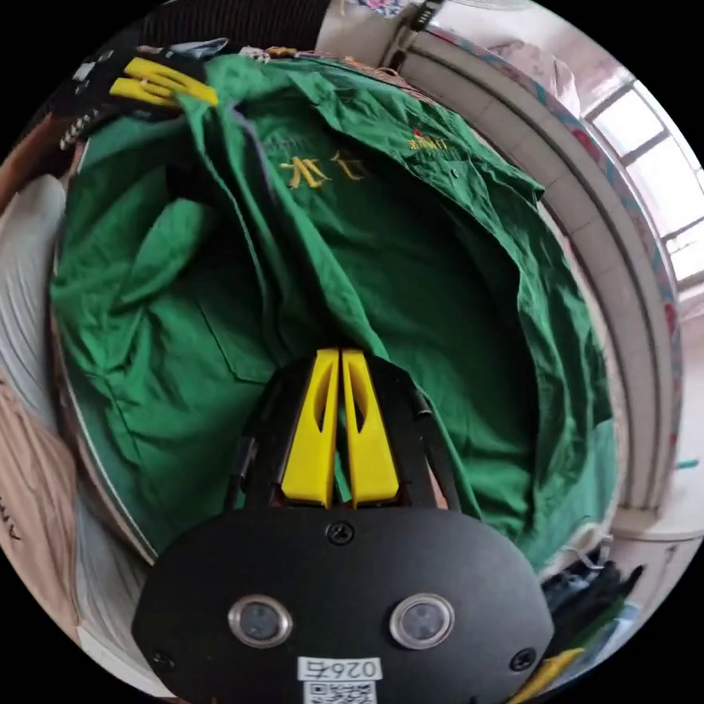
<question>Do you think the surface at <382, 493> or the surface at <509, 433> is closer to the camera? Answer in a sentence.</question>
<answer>That's the surface at <382, 493>.</answer>
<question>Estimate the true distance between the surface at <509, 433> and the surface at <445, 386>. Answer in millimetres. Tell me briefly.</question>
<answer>Somewhere around 114 millimeters.</answer>
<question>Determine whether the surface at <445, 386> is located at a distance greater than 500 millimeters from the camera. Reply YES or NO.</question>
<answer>NO</answer>
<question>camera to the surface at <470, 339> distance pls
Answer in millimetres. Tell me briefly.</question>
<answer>Depth: 238 millimeters.</answer>
